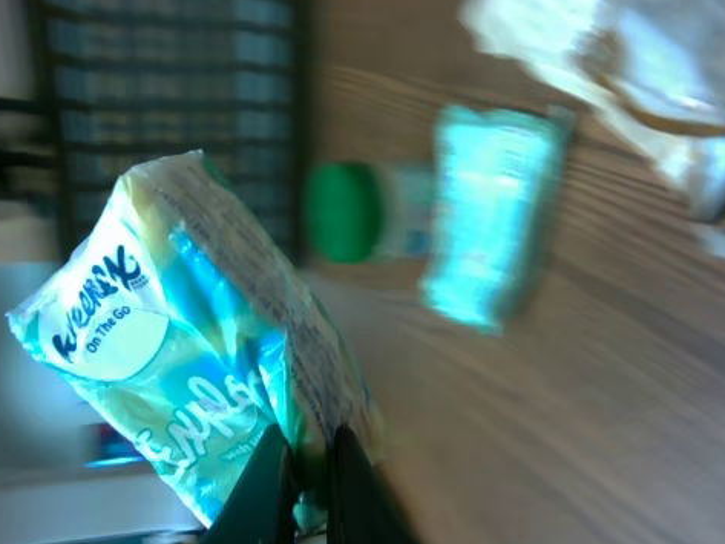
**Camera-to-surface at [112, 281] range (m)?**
0.089

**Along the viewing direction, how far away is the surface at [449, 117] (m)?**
0.310

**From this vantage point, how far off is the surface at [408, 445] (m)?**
0.430

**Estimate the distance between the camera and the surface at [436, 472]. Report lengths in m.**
0.397

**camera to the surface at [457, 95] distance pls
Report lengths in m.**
0.330

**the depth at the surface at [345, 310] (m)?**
0.523

